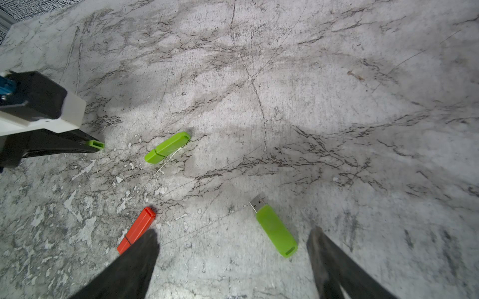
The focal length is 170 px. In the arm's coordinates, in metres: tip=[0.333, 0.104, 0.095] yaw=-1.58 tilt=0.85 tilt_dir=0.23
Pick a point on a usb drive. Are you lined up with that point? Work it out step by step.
Usb drive: pixel (280, 236)
Going straight down, the gripper lands at: (257, 227)
Offset right in the image: about 0.023 m
Offset up in the image: about -0.006 m
Image right, in the arm's axes = (cos(yaw), sin(yaw)) = (cos(-1.58), sin(-1.58)) = (-0.009, -1.000)
Image up, in the arm's axes = (-sin(yaw), cos(yaw)) = (1.000, -0.009)
Move = offset right * image right + offset up * image up = 0.023 * (-0.009, -1.000) + (-0.006) * (1.000, -0.009) = (-0.006, -0.023) m
Target = tip + move = (0.333, 0.104) + (-0.006, -0.023) = (0.327, 0.081) m
Length of the move = sqrt((-0.006)^2 + (-0.023)^2) = 0.024 m
Lined up (within 0.02 m)? 0.024 >= 0.02, so no
